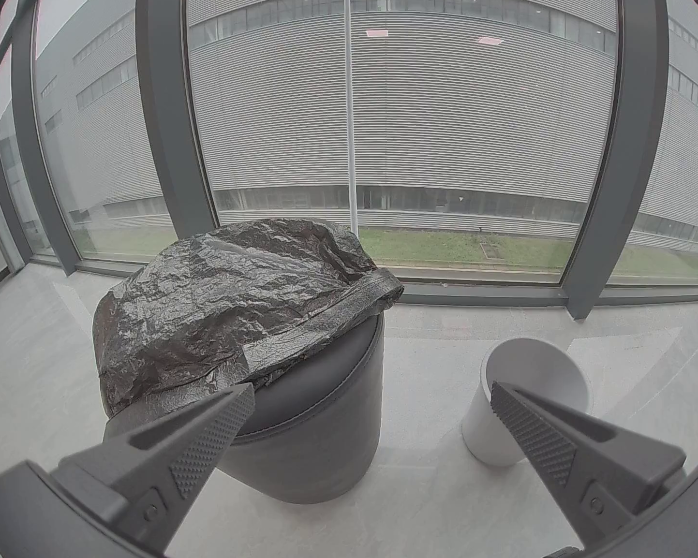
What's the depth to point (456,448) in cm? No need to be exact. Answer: roughly 49 cm
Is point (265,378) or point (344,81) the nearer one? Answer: point (265,378)
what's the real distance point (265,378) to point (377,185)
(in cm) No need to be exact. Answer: roughly 70 cm
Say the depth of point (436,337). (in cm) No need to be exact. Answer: roughly 77 cm
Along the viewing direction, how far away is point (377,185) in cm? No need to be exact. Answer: roughly 76 cm
